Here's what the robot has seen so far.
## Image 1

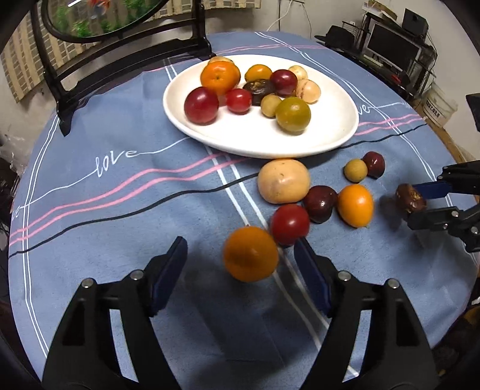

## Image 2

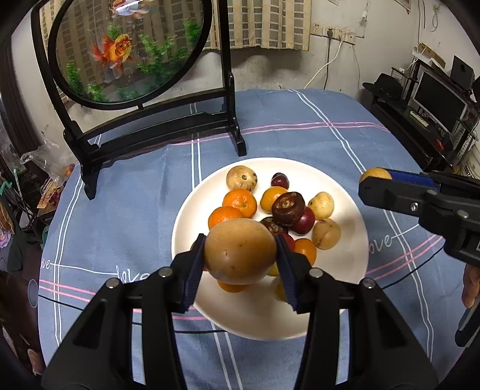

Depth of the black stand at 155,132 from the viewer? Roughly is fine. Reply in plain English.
The photo places the black stand at 155,132 at a depth of 0.33 m.
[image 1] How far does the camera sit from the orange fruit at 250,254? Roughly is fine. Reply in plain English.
Measured from the camera, the orange fruit at 250,254 is 0.11 m away.
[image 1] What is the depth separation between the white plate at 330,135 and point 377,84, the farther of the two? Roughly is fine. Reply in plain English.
Measured from the camera, point 377,84 sits behind the white plate at 330,135 by 0.12 m.
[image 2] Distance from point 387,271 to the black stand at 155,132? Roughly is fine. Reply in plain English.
The direct distance between the black stand at 155,132 and point 387,271 works out to 0.48 m.
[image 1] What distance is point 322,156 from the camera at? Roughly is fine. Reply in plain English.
The distance between the camera and point 322,156 comes out to 0.19 m.
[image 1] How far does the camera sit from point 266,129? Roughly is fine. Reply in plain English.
From the lens, point 266,129 is about 0.20 m away.
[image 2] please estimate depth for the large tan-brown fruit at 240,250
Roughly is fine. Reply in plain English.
The camera depth at the large tan-brown fruit at 240,250 is 0.09 m.
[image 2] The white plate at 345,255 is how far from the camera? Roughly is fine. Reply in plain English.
The white plate at 345,255 appears at a camera distance of 0.21 m.
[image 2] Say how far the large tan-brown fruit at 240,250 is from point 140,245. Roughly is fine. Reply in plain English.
Going straight from the large tan-brown fruit at 240,250 to point 140,245 covers 0.21 m.
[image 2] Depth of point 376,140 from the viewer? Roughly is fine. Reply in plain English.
The camera is separated from point 376,140 by 0.34 m.
